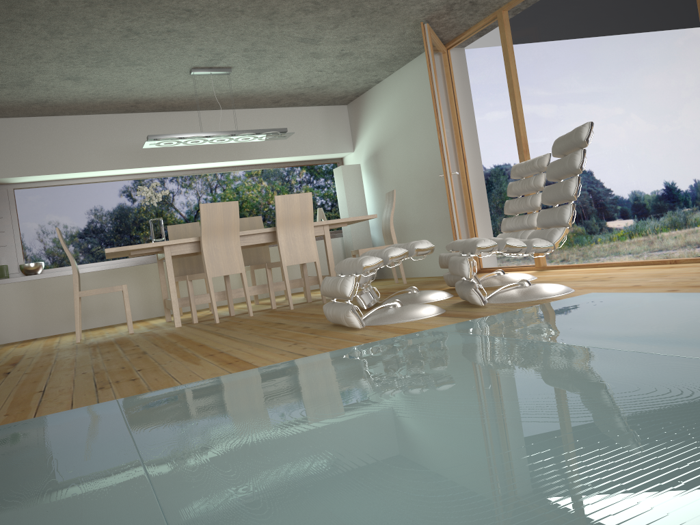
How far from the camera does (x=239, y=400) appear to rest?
2.02m

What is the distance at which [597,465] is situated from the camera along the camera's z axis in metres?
1.07

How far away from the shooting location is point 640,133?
4467 mm

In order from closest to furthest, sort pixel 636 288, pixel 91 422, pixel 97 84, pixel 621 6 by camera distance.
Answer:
pixel 91 422, pixel 636 288, pixel 621 6, pixel 97 84

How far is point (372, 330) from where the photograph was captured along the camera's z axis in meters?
3.24

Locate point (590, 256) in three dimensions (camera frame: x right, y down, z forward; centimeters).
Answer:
(200, 10, 504)

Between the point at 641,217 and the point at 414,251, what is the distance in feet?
7.12

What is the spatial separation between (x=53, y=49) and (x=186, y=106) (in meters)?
2.33

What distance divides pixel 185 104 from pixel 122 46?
2.05 meters

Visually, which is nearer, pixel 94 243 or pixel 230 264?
pixel 230 264

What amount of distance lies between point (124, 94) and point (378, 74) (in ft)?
9.39

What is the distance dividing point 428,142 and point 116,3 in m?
3.53

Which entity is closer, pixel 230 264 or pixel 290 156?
pixel 230 264

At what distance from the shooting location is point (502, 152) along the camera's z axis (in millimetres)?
19988

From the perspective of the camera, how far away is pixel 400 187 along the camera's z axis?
24.3 feet

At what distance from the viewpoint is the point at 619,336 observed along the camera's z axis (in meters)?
2.12

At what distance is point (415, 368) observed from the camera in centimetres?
210

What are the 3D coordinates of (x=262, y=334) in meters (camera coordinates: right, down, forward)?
(-0.55, 0.57, 3.80)

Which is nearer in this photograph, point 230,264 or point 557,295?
point 557,295

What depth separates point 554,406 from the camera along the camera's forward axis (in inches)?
56.7

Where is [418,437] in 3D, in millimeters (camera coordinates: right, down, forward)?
(155, 434, 1365)

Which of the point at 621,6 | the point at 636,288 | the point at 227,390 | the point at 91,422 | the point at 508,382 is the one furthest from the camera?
the point at 621,6

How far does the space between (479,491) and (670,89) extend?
4.04 metres
